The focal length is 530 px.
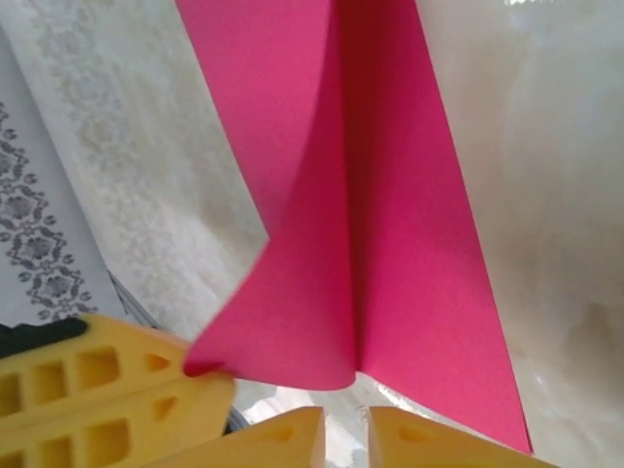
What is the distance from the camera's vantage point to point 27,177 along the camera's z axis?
678mm

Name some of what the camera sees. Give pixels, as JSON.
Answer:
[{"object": "sheet", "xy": [318, 239]}]

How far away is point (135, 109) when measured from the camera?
274 millimetres

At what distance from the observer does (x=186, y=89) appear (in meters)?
0.199

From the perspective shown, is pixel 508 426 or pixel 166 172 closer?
pixel 508 426

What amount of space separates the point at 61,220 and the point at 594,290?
72.7 cm

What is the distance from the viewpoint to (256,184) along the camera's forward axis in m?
0.179

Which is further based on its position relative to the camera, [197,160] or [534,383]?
[197,160]

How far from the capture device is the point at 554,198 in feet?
0.262

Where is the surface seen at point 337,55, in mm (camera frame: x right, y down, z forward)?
(5, -38, 112)

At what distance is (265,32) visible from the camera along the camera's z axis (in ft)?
0.436

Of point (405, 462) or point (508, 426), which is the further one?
point (508, 426)

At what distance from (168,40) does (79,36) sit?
0.152 meters

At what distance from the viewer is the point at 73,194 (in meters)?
0.705

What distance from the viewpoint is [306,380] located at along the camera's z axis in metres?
0.149

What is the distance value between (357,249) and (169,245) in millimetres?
223

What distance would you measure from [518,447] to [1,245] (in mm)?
715

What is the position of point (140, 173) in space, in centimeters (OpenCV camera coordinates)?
(-10.4, -3.7, 32.3)
